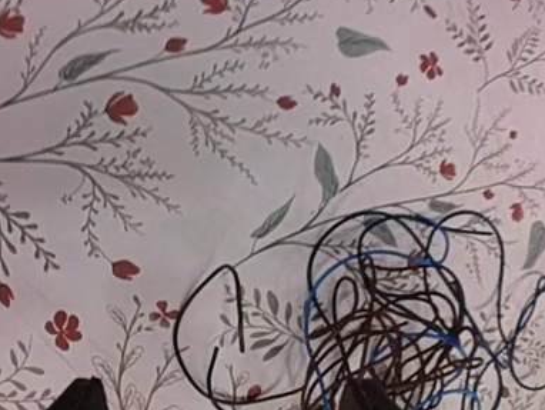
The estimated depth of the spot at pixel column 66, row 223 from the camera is 0.203 m.
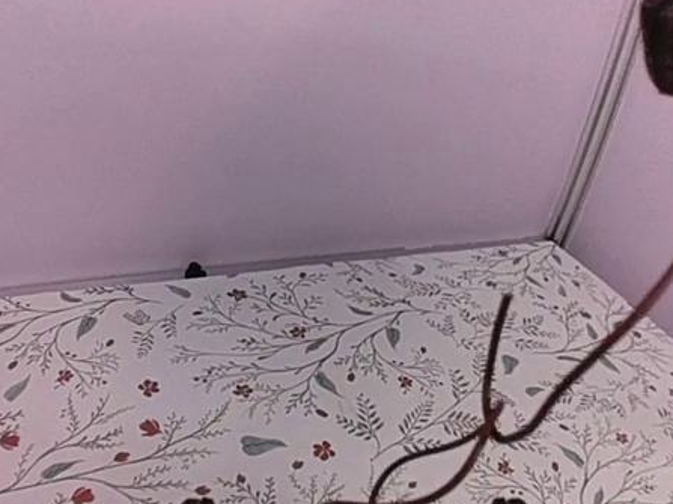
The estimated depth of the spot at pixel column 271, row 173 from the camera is 0.523 m.
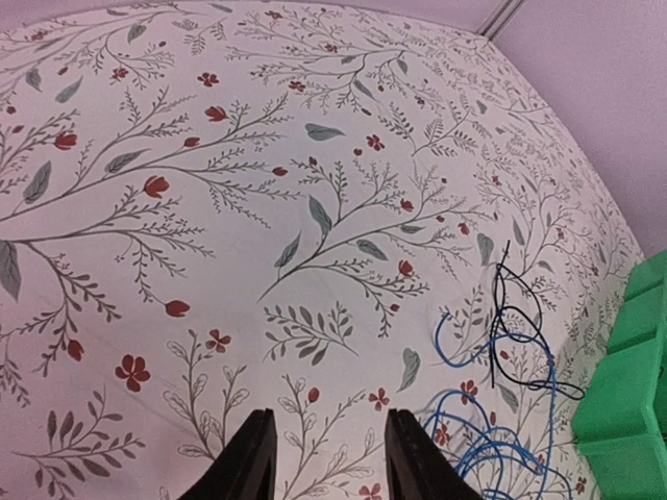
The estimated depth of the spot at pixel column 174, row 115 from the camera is 0.216 m.
